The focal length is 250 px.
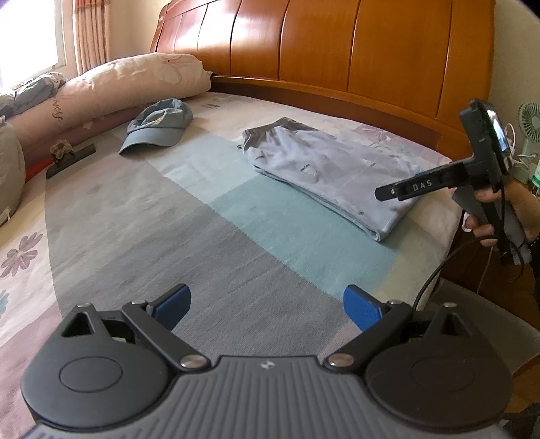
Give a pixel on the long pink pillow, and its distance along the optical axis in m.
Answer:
(101, 91), 0.574 m

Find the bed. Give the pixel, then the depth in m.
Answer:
(142, 216), 0.326 m

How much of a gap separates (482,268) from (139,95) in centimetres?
108.1

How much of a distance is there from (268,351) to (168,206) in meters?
0.247

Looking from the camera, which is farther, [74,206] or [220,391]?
[74,206]

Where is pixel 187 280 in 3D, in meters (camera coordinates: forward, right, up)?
(0.244, -0.081, -0.051)

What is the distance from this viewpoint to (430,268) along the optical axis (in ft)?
0.831

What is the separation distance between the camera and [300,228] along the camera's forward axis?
0.304 meters

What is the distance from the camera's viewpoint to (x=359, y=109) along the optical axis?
0.593 meters

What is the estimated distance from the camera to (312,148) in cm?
43.0

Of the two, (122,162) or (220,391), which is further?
(122,162)

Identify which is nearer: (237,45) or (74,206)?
(74,206)

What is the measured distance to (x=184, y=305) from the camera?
126 mm

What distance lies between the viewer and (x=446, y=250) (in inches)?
10.90

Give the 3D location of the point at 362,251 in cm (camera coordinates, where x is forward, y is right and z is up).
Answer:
(27.6, 10.9, -2.6)

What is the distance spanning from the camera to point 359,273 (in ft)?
0.830

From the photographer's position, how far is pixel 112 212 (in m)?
0.336

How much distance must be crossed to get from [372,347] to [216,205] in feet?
0.984

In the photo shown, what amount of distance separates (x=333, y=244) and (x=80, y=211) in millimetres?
399
